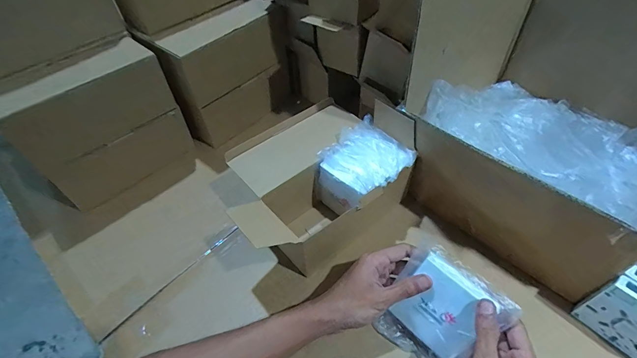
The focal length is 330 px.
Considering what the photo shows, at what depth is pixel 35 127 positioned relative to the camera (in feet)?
1.37

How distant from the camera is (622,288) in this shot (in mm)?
344

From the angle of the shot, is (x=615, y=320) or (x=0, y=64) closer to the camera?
(x=615, y=320)

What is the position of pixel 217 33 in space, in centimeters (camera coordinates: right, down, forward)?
(-16.3, -23.4, 52.3)

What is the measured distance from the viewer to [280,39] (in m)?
0.60

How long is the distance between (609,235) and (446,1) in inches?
11.86

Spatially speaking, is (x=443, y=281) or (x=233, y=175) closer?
(x=443, y=281)

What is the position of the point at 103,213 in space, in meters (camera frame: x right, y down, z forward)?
(-0.374, 0.060, 0.569)

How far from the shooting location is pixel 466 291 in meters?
0.35

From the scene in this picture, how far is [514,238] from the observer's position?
0.42 m

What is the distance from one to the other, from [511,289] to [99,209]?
65.3 centimetres

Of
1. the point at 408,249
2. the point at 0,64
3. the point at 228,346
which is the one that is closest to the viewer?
the point at 228,346

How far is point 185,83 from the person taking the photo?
1.664 ft

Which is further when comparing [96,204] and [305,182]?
[96,204]

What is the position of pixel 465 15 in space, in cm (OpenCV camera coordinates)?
(18.8, -20.8, 41.7)

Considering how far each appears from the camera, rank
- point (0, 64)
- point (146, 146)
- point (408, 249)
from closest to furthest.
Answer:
point (408, 249)
point (146, 146)
point (0, 64)

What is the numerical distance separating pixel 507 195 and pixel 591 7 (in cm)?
33.6

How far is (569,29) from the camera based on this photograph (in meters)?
0.51

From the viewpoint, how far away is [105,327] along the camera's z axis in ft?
1.35

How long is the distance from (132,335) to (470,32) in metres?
0.60

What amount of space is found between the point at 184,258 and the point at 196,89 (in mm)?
266

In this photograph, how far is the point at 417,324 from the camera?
0.37m

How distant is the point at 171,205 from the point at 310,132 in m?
0.26
